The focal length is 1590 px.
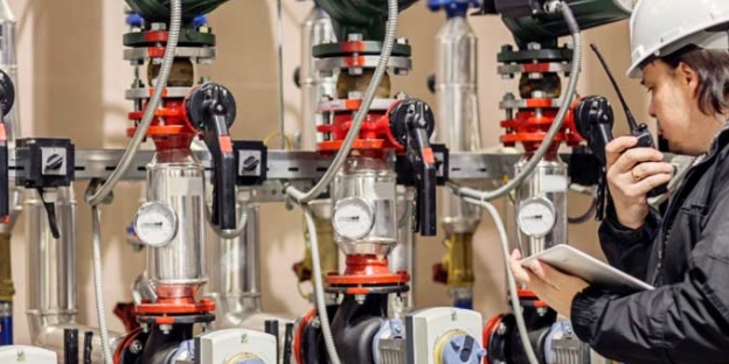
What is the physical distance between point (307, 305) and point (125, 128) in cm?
69

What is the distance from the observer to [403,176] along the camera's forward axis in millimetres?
3212

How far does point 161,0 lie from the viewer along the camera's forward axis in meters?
2.95

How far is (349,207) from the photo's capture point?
3.06 metres

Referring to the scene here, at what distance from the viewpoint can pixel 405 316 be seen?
10.1 ft

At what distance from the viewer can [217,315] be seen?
350 centimetres

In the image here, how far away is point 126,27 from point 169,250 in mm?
1153

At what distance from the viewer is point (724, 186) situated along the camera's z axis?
2068 mm

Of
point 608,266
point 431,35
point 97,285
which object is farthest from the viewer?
point 431,35

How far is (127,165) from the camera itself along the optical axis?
2881 mm

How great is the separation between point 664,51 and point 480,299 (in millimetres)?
2245

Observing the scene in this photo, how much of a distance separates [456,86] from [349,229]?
1036 millimetres

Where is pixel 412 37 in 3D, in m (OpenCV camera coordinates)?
(0.13, -0.39, 4.31)

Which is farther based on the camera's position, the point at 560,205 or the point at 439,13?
the point at 439,13

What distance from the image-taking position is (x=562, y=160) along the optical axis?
3400 millimetres

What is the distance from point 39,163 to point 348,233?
0.61 metres

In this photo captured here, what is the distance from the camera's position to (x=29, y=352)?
8.90 ft

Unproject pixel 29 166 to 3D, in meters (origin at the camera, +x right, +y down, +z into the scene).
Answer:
(-0.60, -0.03, 2.85)

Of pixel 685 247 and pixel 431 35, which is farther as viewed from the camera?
pixel 431 35

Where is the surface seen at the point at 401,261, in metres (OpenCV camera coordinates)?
(0.08, 0.18, 3.58)

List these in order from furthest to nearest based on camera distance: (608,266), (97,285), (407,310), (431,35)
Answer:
(431,35), (407,310), (97,285), (608,266)

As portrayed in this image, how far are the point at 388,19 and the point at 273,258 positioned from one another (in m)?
1.31

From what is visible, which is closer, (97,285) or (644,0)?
(644,0)
